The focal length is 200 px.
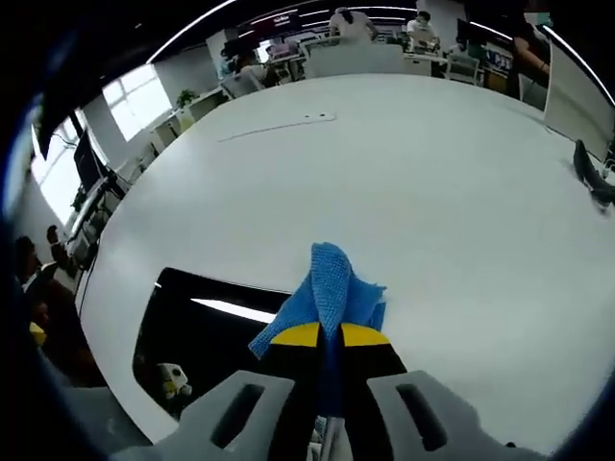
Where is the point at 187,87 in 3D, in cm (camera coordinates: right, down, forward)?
(-329.3, -372.3, 331.3)

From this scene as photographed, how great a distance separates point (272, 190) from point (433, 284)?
8.10 inches

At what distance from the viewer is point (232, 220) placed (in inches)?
8.94

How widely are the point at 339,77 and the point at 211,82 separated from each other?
212.44 inches

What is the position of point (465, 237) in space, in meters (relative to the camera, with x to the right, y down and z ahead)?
(0.141, 0.003, 0.156)

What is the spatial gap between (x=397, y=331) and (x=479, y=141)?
1.171 ft

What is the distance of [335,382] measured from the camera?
0.269 feet

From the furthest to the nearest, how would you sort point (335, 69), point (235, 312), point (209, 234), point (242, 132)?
point (335, 69) > point (242, 132) > point (209, 234) > point (235, 312)

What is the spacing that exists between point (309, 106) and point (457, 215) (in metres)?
0.432

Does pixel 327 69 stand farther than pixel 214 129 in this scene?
Yes

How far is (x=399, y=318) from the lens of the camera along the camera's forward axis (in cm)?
13.0

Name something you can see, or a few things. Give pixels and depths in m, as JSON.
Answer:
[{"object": "crumpled blue microfibre cloth", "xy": [329, 288], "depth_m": 0.111}, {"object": "round white table", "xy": [432, 191], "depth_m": 0.196}]

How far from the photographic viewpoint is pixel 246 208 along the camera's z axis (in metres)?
0.233

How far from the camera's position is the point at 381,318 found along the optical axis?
13.0 cm

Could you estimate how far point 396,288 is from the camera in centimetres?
14.5

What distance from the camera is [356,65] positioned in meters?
0.731

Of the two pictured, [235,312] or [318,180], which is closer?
[235,312]

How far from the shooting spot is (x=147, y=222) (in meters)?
0.283
